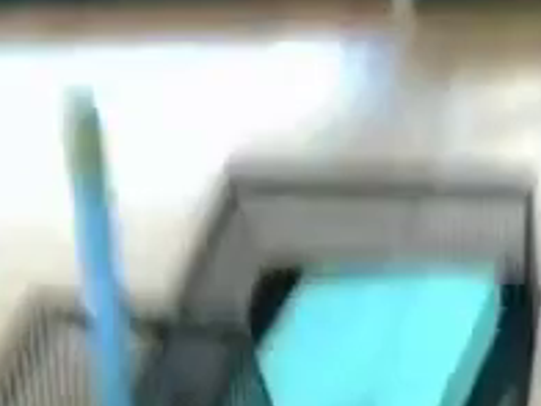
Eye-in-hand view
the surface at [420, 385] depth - 0.233 m
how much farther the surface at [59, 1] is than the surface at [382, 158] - 0.178 m
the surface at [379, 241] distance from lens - 0.329 m
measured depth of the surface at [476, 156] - 0.360 m
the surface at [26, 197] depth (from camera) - 0.416 m
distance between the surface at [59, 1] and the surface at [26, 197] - 0.177 m
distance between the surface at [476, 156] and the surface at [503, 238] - 0.055 m
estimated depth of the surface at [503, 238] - 0.315 m
